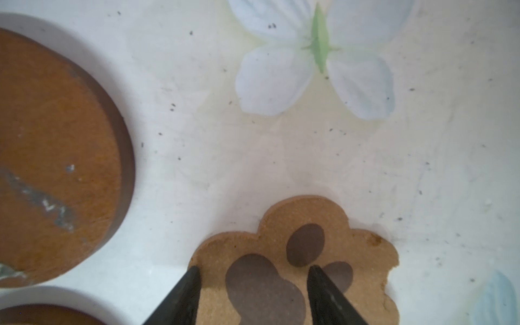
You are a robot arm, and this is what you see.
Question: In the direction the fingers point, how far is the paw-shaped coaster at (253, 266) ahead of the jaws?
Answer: 0.8 cm

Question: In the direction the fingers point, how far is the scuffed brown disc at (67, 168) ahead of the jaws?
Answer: 1.4 cm

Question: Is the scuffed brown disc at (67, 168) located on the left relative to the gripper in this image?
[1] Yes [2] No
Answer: 1

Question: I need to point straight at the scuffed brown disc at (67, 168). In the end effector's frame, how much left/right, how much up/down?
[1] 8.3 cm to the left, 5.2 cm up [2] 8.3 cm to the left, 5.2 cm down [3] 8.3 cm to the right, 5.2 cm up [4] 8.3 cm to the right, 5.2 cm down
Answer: 1

